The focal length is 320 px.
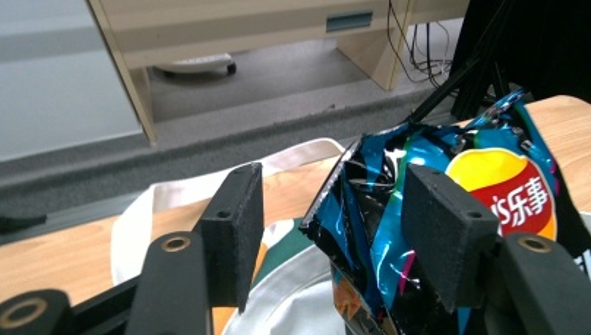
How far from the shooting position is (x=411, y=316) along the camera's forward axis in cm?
9.9

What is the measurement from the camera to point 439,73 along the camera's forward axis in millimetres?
1742

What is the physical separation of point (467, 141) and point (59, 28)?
3.956 feet

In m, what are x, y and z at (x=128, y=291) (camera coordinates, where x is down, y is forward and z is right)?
(0.025, 0.064, -0.034)

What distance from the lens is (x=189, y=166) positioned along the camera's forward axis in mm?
1276

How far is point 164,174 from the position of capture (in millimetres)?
1240

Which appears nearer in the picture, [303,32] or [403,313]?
[403,313]

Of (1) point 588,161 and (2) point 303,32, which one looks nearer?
(1) point 588,161

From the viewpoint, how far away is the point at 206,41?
46.14 inches

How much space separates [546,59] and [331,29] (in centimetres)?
87.2

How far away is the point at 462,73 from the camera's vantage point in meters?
1.30

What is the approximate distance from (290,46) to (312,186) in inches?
74.59

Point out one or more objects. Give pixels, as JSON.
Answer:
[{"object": "chip bag", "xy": [398, 220]}]

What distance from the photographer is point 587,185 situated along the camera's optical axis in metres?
0.35

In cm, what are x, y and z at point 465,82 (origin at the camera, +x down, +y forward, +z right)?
(-36.5, 135.0, 73.3)

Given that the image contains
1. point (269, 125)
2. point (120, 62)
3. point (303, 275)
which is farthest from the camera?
point (269, 125)

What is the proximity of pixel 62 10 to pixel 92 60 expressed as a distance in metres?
0.16

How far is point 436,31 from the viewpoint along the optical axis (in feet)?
5.22
